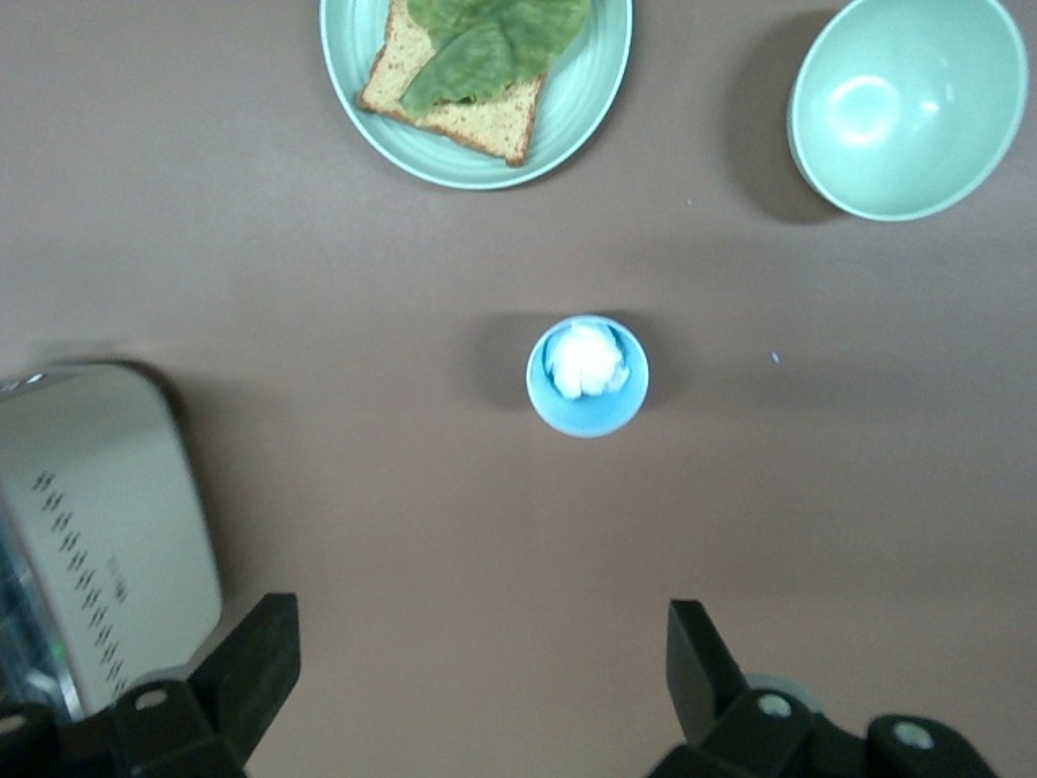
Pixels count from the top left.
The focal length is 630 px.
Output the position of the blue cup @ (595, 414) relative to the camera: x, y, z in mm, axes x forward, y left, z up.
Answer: 432, -49, -12
